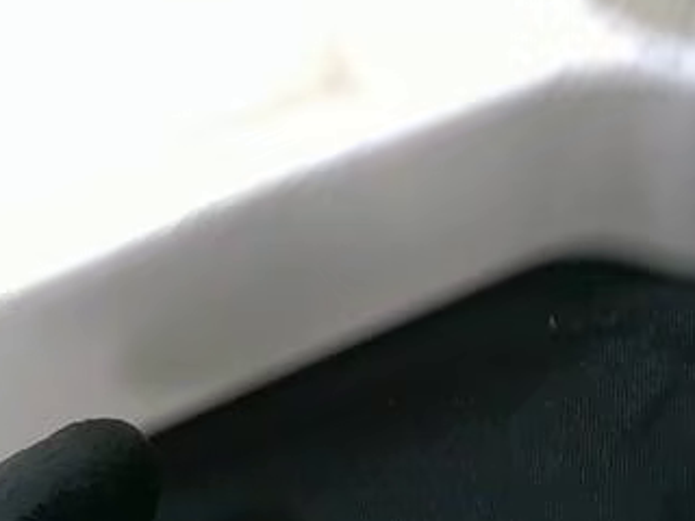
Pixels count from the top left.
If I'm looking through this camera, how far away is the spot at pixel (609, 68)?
Looking through the camera, the spot at pixel (609, 68) is about 4.2 inches away.
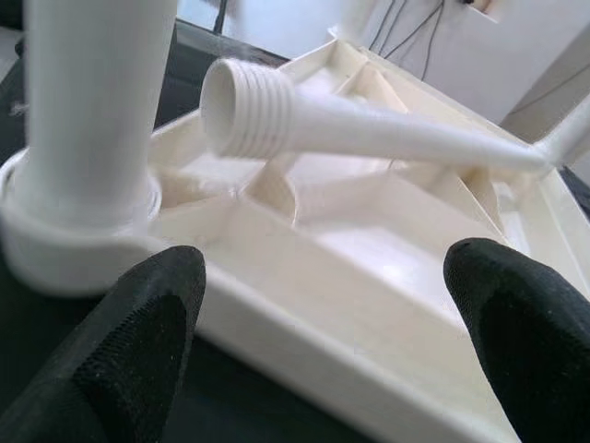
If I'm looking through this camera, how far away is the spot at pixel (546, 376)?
Looking through the camera, the spot at pixel (546, 376) is about 2.5 inches away.
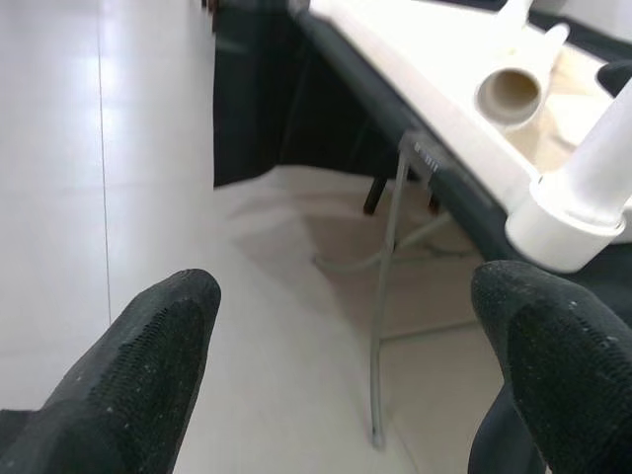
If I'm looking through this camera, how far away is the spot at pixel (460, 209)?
Looking through the camera, the spot at pixel (460, 209) is about 12.7 inches away.
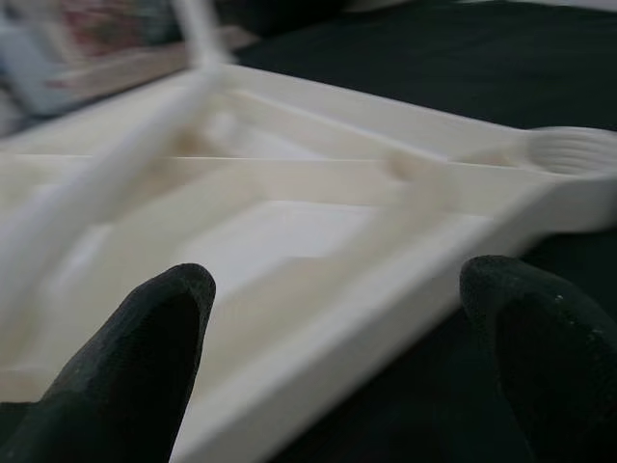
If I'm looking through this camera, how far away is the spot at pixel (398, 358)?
Looking through the camera, the spot at pixel (398, 358) is about 5.9 inches away.
